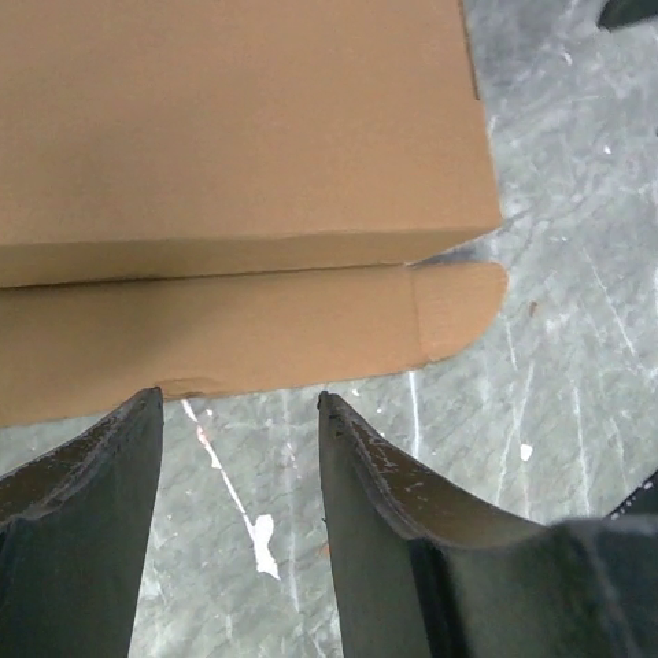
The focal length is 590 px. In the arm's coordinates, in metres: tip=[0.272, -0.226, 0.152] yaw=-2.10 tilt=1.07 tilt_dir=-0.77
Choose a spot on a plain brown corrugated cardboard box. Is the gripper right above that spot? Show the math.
Plain brown corrugated cardboard box: pixel (122, 140)
Going straight down, the gripper lands at: (135, 404)
Offset right in the image ≈ -0.022 m
Offset up in the image ≈ 0.095 m
Image right, in the arm's axes = (cos(yaw), sin(yaw)) = (cos(-2.10), sin(-2.10)) = (-0.505, -0.863)
Image up, in the arm's axes = (-sin(yaw), cos(yaw)) = (0.863, -0.505)
Move = offset right * image right + offset up * image up = -0.022 * (-0.505, -0.863) + 0.095 * (0.863, -0.505) = (0.093, -0.029) m
Goal = tip + move = (0.272, -0.226) + (0.093, -0.029) = (0.365, -0.255) m
Distance to move = sqrt(0.093^2 + (-0.029)^2) = 0.097 m
Lined up (within 0.02 m)? 0.097 >= 0.02, so no
